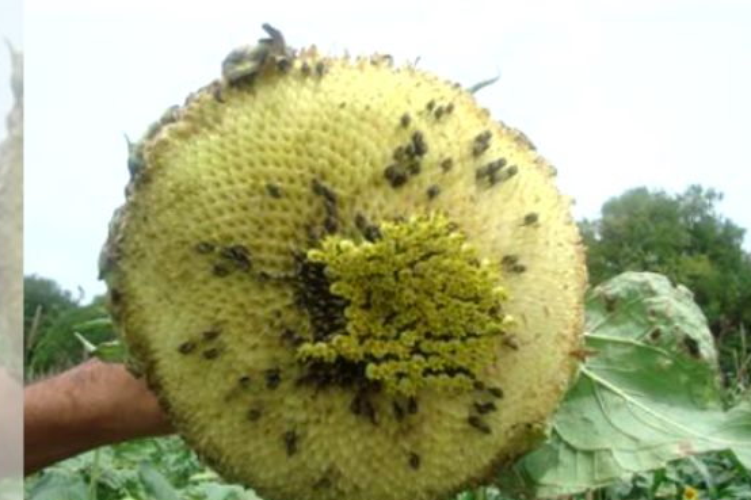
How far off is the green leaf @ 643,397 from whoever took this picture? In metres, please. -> 1.73 m
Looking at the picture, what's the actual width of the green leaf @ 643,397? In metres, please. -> 0.18 m
